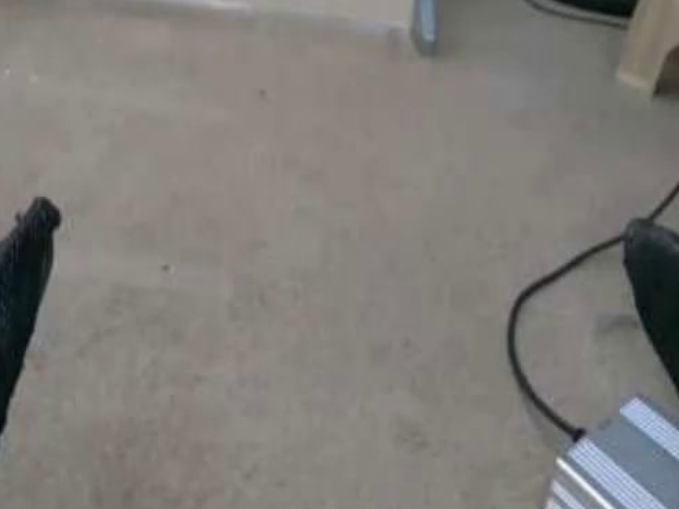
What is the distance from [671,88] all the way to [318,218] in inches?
34.93

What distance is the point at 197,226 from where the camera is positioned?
83.1 cm

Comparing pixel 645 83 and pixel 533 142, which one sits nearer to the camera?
pixel 533 142

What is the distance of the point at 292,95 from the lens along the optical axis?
115.2 centimetres

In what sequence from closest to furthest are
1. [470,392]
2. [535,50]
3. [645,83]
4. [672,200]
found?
[470,392] < [672,200] < [645,83] < [535,50]

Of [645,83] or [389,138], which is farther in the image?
[645,83]

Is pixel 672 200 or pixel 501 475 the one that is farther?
pixel 672 200

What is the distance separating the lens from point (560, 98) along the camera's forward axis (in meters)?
1.286

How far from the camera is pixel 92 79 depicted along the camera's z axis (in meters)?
1.124

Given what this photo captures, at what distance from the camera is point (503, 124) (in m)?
1.159

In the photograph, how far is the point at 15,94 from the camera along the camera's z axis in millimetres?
1048

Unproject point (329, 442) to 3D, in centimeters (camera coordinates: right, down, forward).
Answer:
(-1.0, 12.3, 59.4)

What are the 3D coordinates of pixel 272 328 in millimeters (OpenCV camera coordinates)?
(-70, 57, 701)

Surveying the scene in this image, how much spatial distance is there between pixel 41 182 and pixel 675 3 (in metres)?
1.125

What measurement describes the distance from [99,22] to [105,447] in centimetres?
93.6

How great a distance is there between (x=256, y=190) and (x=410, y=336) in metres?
0.298

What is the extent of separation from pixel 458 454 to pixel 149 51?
88.4cm

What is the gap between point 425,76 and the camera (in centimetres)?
128.5

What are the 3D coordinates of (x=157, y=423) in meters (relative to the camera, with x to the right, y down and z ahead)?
(-0.161, 0.111, 0.586)

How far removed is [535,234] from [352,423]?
0.400 meters

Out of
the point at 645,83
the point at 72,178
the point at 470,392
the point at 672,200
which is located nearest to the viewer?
the point at 470,392

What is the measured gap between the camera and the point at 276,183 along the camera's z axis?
0.931 metres

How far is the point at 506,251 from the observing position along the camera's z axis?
86.6 centimetres
